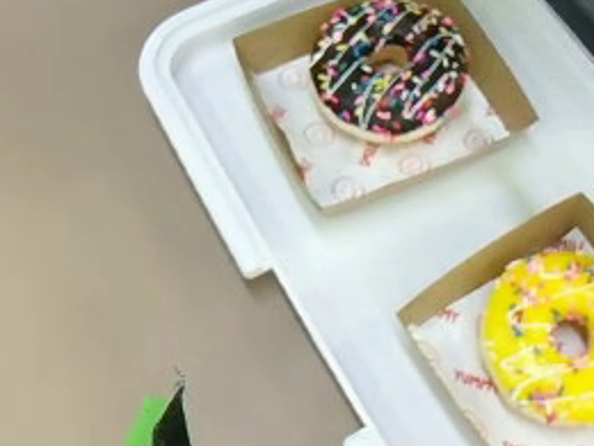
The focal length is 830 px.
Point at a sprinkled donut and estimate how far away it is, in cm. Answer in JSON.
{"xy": [387, 62], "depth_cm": 48.0}
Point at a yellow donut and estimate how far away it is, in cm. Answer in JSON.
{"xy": [549, 291], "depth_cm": 41.9}
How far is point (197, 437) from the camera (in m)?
0.407
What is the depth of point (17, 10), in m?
0.529
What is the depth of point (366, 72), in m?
0.476
